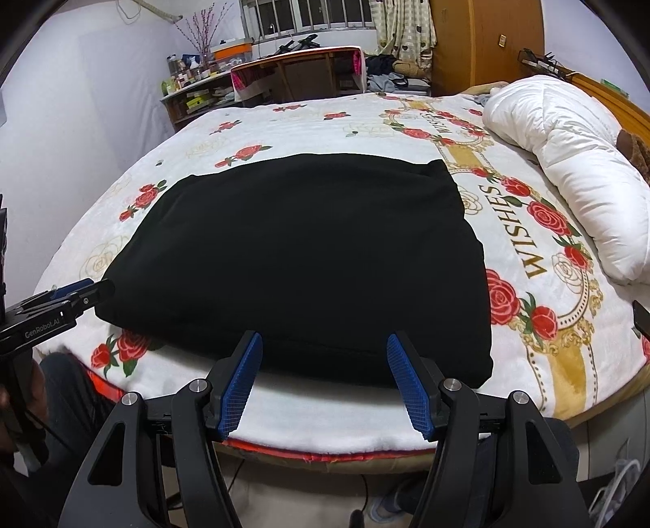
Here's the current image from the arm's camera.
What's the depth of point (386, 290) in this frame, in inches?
8.1 inches.
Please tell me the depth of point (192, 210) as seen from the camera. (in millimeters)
Roughly 308 millimeters from the viewpoint.
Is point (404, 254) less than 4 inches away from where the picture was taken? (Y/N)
N.
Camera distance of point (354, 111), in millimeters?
About 860 millimeters.
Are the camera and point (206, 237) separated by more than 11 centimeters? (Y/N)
Y.
